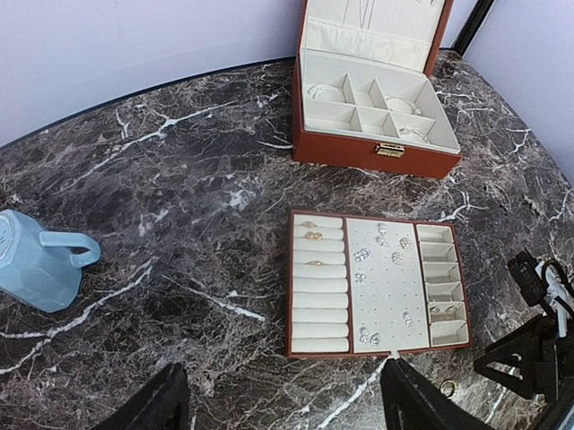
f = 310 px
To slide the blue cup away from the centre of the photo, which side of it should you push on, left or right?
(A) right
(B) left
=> A
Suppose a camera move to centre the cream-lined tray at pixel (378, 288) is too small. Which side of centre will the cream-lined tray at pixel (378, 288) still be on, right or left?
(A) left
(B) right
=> B
